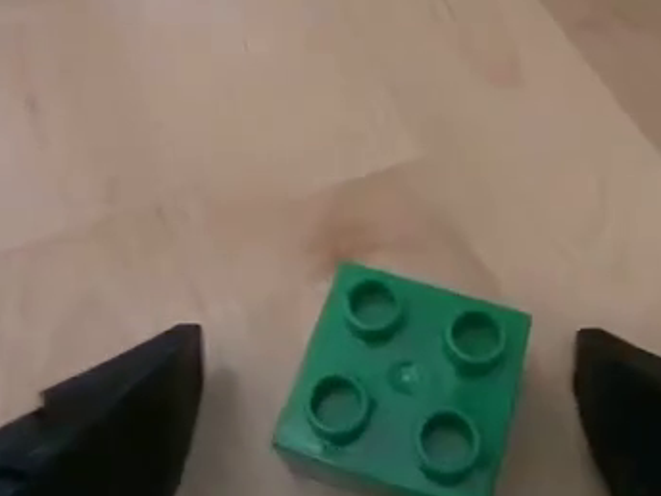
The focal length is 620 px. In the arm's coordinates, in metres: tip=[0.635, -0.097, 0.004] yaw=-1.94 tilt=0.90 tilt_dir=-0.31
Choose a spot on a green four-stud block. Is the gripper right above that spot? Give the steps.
Green four-stud block: at (404, 395)
Going straight down, the gripper lands at: (396, 360)
Gap right in the image ~ 0.001 m
Gap up in the image ~ -0.013 m
Image right, in the arm's axes = (cos(yaw), sin(yaw)) = (cos(-1.94), sin(-1.94)) = (-0.361, -0.933)
Image up, in the arm's axes = (-sin(yaw), cos(yaw)) = (0.933, -0.361)
Move = gap right * image right + gap up * image up = 0.001 * (-0.361, -0.933) + (-0.013) * (0.933, -0.361) = (-0.012, 0.004) m
Target = tip + move = (0.635, -0.097) + (-0.012, 0.004) = (0.623, -0.093) m
Distance to move = sqrt((-0.012)**2 + 0.004**2) = 0.013 m
Lined up (within 0.02 m)? 0.013 < 0.02, so yes
